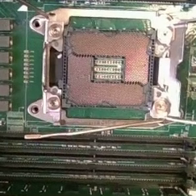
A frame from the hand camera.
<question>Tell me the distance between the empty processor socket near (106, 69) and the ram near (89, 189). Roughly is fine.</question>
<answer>0.08 m.</answer>
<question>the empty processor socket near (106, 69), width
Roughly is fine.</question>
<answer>0.06 m.</answer>
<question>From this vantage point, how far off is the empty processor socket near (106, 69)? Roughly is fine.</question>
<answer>0.21 m.</answer>
